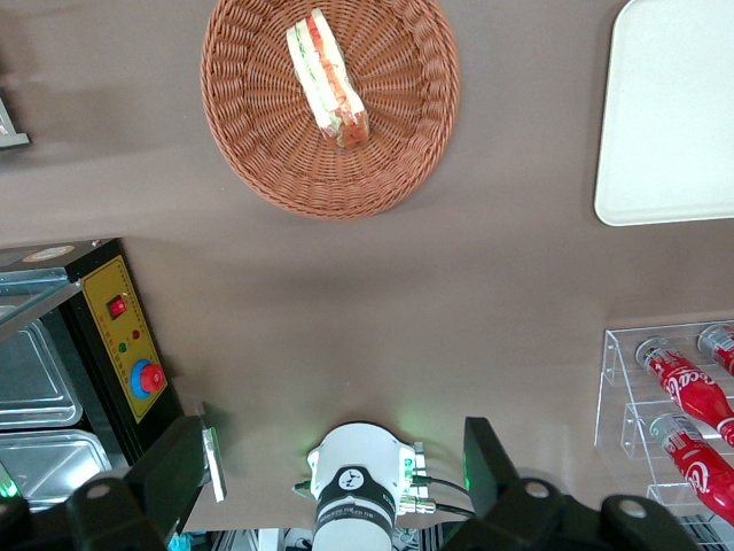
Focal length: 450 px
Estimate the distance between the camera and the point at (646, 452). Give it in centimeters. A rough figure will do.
69 centimetres
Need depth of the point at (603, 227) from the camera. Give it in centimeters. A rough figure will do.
60 centimetres
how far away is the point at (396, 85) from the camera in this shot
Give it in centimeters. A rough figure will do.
53 centimetres
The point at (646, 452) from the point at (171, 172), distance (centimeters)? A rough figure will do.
82 centimetres
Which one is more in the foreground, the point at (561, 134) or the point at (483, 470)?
The point at (483, 470)
